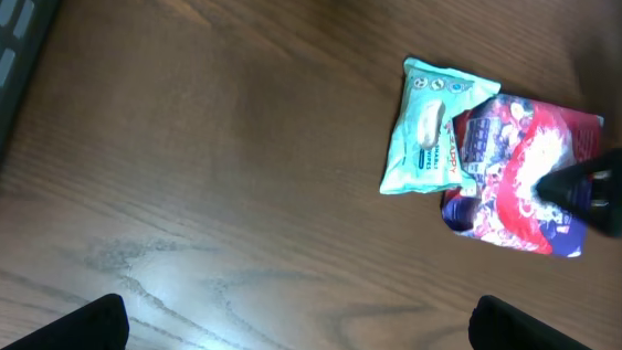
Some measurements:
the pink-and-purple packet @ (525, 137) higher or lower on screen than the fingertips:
higher
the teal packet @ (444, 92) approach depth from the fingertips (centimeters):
27.1
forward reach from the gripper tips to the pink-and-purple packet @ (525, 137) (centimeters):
22.7
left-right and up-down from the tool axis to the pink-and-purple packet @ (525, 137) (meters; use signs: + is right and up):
[+0.197, -0.024]
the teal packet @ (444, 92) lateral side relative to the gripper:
right
